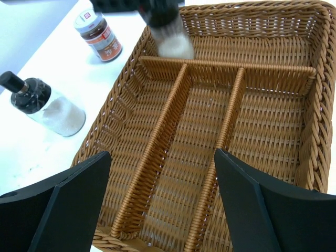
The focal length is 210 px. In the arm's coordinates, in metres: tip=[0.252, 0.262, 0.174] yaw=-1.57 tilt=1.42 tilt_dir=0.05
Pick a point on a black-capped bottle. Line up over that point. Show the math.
Black-capped bottle: pixel (32, 97)
Where the gripper would land: (200, 196)
Gap right in the image ≈ -0.228 m
Gap up in the image ≈ 0.143 m
Image right, in the arm's axes = (cos(yaw), sin(yaw)) = (cos(-1.57), sin(-1.57)) = (0.001, -1.000)
Image up, in the arm's axes = (-sin(yaw), cos(yaw)) = (1.000, 0.001)
Move = gap right · image right + gap up · image up = -0.228 · (0.001, -1.000) + 0.143 · (1.000, 0.001) = (0.143, 0.228) m
Goal = tip + move = (0.252, 0.262) + (0.143, 0.228) = (0.395, 0.490) m
Length of the move = √(0.143² + 0.228²) = 0.269 m
Lined up before moving (within 0.02 m)? 0.269 ≥ 0.02, so no
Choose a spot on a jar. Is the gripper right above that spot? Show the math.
Jar: pixel (97, 34)
Where the gripper would land: (200, 196)
Gap right in the image ≈ -0.165 m
Gap up in the image ≈ 0.310 m
Image right, in the arm's axes = (cos(yaw), sin(yaw)) = (cos(-1.57), sin(-1.57)) = (0.001, -1.000)
Image up, in the arm's axes = (-sin(yaw), cos(yaw)) = (1.000, 0.001)
Move = gap right · image right + gap up · image up = -0.165 · (0.001, -1.000) + 0.310 · (1.000, 0.001) = (0.310, 0.165) m
Goal = tip + move = (0.252, 0.262) + (0.310, 0.165) = (0.562, 0.427) m
Length of the move = √(0.310² + 0.165²) = 0.351 m
Lined up (within 0.02 m)? 0.351 ≥ 0.02, so no
